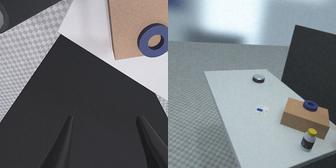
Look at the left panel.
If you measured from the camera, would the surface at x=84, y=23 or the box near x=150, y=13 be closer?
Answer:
the box near x=150, y=13
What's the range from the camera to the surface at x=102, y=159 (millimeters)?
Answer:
423 millimeters
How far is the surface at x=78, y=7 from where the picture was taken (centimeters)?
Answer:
34.2 centimeters
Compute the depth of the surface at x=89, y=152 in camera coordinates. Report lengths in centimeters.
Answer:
41.7 centimeters
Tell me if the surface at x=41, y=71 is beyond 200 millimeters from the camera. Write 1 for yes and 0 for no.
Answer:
1
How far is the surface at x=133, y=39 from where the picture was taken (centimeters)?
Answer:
30.4 centimeters
